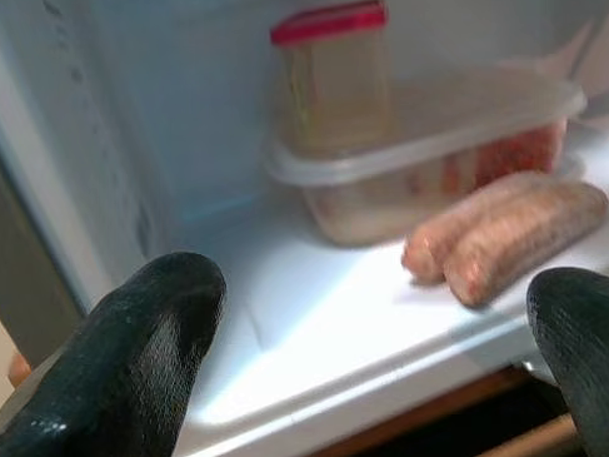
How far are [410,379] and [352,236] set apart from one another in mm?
98

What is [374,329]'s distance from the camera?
9.24 inches

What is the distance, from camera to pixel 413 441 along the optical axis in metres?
0.24

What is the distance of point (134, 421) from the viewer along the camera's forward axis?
0.220 feet

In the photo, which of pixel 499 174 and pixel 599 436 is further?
pixel 499 174

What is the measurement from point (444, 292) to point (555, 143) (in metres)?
0.12

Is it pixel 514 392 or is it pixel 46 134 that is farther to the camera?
pixel 514 392

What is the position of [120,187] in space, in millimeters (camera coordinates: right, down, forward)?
(-81, -18, 229)

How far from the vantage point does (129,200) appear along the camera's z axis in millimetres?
239

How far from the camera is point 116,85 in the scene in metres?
0.32

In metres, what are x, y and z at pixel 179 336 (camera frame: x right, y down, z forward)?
(-0.019, 0.017, 0.080)

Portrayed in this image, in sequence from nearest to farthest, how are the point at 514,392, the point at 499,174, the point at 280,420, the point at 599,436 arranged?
the point at 599,436 < the point at 280,420 < the point at 514,392 < the point at 499,174

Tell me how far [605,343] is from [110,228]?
16.2 centimetres

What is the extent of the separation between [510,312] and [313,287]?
0.331 ft

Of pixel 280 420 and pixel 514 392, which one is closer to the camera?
pixel 280 420

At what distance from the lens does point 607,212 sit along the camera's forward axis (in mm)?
269

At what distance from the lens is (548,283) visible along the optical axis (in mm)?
91

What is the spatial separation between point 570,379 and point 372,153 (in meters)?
0.19

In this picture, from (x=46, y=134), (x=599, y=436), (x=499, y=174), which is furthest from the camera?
(x=499, y=174)

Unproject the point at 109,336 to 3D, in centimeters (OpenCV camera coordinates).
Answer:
(-2.4, 1.4, 6.5)

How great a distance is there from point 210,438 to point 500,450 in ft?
0.40

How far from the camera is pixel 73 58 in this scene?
21.6 centimetres

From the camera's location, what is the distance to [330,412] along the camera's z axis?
21.4cm
